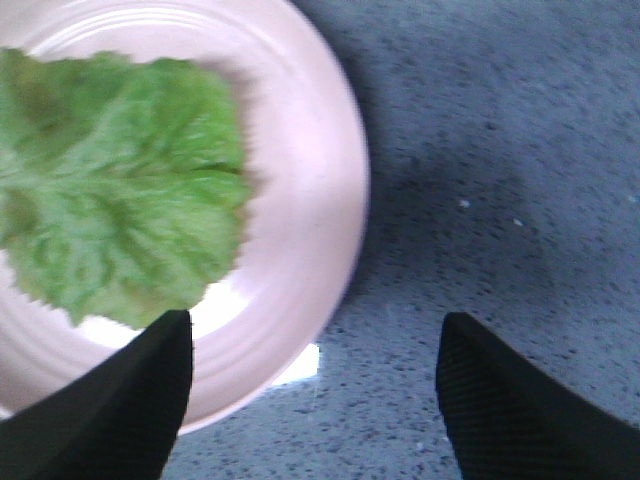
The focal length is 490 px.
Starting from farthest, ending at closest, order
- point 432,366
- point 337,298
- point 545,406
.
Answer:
1. point 432,366
2. point 337,298
3. point 545,406

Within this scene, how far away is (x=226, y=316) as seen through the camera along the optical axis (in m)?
0.216

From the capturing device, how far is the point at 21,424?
0.229 ft

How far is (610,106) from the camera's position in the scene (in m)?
0.217

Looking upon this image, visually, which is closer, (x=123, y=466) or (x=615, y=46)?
(x=123, y=466)

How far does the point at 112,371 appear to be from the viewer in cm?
8.6

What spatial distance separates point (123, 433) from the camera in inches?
3.11

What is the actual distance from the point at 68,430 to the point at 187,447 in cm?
17.0

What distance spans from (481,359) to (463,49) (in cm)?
16.7

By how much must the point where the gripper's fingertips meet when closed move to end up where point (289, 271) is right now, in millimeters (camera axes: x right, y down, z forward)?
(-13, -10, 91)

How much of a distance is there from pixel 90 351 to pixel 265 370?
0.265 ft

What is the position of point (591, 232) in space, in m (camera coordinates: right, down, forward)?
(0.117, 0.004, 0.215)

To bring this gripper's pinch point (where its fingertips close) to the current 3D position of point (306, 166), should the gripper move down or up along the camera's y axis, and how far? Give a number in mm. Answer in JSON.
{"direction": "up", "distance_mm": 55}

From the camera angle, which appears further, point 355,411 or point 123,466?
point 355,411

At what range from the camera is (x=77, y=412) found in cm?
7.4

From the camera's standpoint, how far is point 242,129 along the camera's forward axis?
0.217m

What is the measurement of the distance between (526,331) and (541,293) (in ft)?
0.058

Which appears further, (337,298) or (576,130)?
(576,130)

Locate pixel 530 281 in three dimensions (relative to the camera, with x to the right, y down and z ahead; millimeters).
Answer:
(91, 25, 215)

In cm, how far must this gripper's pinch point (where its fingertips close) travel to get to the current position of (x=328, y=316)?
7.3

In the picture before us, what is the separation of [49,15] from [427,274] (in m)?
0.198

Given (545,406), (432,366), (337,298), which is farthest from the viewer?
(432,366)

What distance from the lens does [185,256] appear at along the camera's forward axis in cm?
20.7

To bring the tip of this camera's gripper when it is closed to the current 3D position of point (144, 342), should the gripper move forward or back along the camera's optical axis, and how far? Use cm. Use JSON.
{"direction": "back", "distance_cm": 2.4}

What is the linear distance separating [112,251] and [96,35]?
0.095 meters

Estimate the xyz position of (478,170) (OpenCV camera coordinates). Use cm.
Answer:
(7.0, -2.4, 21.9)

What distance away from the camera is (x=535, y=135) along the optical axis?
218 mm
